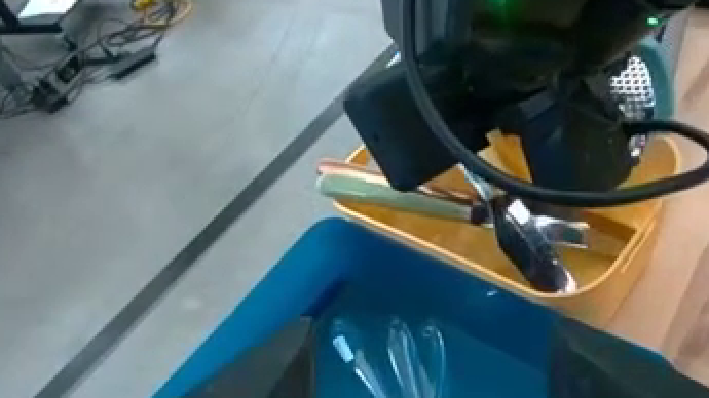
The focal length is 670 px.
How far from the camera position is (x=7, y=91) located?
2.857m

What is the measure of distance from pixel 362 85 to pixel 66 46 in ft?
9.874

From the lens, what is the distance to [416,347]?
0.443 m

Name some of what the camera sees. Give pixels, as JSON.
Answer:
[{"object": "orange tray", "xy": [613, 255]}]

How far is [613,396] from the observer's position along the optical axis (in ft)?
0.262

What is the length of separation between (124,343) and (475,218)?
1.545 m

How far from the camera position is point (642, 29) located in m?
0.280

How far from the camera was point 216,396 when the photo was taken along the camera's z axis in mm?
75

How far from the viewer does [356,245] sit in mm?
464

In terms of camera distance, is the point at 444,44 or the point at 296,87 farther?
the point at 296,87

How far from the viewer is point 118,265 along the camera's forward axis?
78.64 inches

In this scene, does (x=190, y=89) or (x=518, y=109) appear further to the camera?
(x=190, y=89)

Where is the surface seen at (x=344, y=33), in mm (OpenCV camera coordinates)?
(-36, -619, 2536)

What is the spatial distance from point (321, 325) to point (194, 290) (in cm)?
143.2

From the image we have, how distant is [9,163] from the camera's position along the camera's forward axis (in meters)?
2.595

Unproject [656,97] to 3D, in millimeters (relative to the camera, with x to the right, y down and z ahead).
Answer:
(197, -66, 430)

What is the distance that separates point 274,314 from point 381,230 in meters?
0.096

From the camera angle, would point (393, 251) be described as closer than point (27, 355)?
Yes
